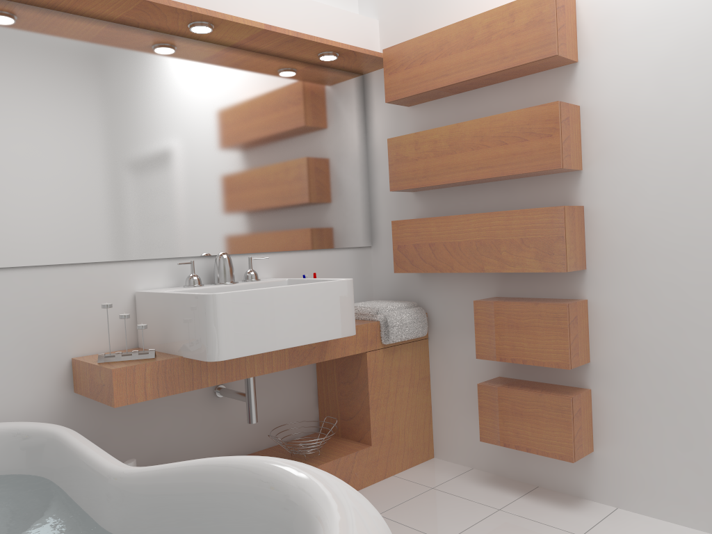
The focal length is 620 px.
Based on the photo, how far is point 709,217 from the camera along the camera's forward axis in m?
2.06

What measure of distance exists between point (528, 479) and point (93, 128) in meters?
2.23

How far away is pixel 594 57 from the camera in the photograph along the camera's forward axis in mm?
2300

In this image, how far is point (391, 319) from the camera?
2750 millimetres

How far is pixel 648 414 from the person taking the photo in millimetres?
2243

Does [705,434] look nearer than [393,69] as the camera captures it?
Yes

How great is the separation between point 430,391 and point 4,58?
7.23 ft

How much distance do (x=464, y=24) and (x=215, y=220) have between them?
1.30m

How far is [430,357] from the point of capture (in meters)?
2.98

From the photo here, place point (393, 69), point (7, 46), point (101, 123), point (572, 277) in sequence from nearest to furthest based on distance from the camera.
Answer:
point (7, 46), point (101, 123), point (572, 277), point (393, 69)

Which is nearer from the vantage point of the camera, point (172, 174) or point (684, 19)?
point (684, 19)

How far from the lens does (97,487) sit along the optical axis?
1458 mm

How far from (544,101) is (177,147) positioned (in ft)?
4.84

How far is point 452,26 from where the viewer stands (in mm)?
2561

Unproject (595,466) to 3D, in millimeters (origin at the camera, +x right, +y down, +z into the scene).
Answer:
(933, 776, 2402)

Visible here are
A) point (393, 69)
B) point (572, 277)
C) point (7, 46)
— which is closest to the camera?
point (7, 46)

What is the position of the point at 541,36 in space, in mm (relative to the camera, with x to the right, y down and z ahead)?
(684, -850, 2275)

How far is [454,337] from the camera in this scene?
286 centimetres

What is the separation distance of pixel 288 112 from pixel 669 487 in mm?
2171

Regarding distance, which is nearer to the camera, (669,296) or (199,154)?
(669,296)

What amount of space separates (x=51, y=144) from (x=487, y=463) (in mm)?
2195

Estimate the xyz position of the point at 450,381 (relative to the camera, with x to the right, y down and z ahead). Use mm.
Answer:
(445, 537, 2894)

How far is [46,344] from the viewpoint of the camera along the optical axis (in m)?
2.13
